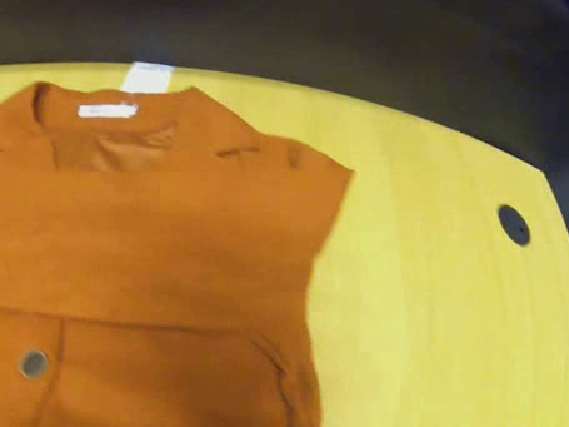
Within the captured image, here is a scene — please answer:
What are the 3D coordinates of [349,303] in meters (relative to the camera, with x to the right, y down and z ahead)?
(0.055, 0.075, 0.313)

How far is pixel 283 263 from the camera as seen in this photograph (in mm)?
299

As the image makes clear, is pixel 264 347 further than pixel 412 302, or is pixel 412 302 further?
pixel 412 302

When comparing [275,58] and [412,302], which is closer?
[412,302]

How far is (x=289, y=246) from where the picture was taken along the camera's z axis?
1.014 feet

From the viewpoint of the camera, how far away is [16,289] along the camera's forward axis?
225 mm

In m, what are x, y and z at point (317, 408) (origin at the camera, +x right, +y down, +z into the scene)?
(0.034, 0.142, 0.247)

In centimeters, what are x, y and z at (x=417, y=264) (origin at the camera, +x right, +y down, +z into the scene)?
(12.7, 4.4, 35.9)

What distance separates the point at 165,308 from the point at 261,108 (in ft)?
0.935

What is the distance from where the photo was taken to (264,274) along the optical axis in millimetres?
287

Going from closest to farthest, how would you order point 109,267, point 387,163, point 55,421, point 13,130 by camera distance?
point 55,421 < point 109,267 < point 13,130 < point 387,163

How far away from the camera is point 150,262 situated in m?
0.267

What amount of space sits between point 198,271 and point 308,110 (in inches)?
10.82

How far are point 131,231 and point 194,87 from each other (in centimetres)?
20.8

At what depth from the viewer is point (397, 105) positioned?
0.509 metres

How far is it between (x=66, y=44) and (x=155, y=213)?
0.299 metres

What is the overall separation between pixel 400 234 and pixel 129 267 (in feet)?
0.820

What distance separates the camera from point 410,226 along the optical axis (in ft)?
1.269

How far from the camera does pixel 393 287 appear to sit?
0.335 metres

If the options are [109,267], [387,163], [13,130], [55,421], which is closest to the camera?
[55,421]

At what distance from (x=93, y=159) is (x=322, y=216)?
0.206m

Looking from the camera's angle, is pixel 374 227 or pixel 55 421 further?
pixel 374 227

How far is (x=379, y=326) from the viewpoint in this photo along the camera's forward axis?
0.308m
